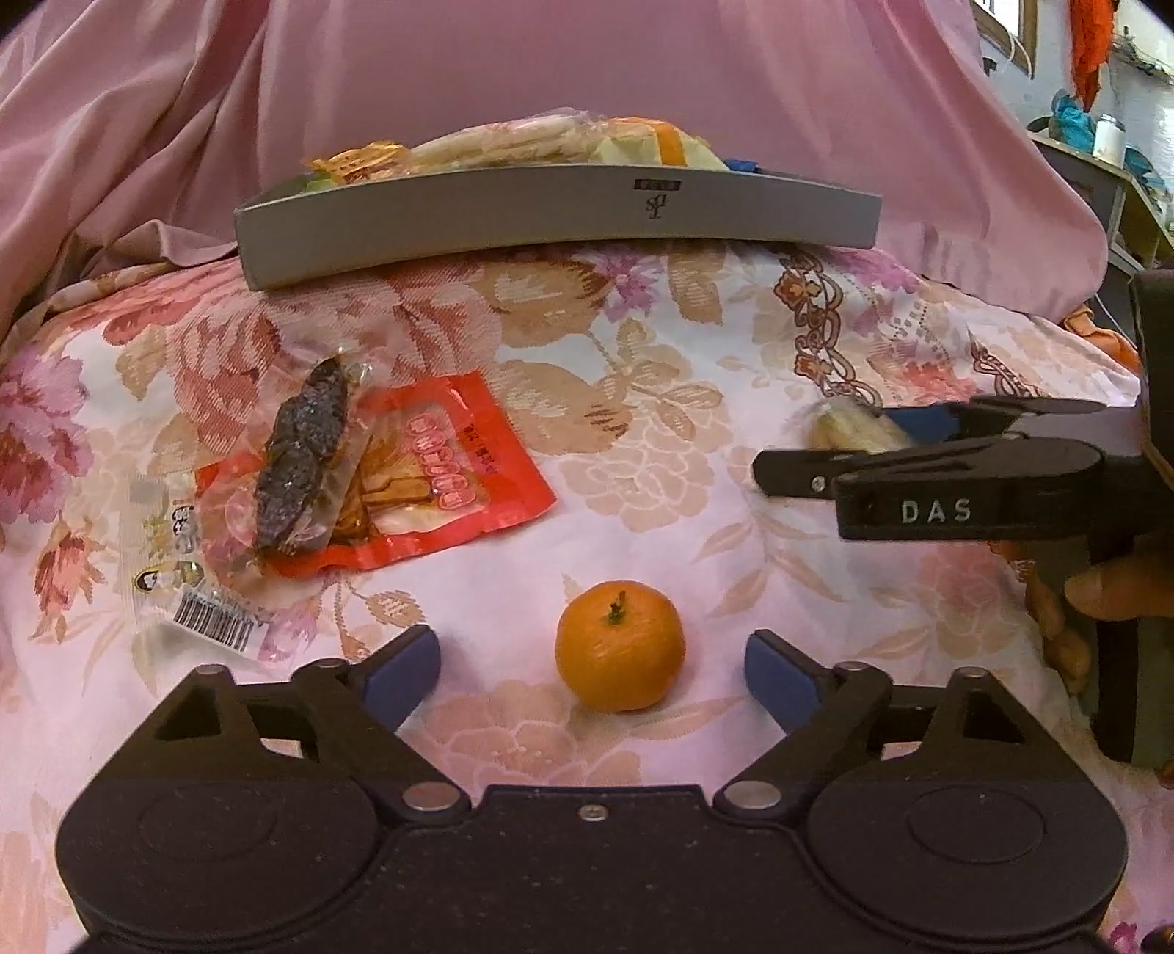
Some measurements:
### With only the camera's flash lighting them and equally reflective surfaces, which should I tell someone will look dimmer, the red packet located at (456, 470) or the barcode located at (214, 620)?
the red packet

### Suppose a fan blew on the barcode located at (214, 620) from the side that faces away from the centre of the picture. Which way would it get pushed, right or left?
right

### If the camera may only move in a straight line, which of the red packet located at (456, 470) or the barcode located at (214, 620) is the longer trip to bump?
the red packet

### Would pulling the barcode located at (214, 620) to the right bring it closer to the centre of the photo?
yes

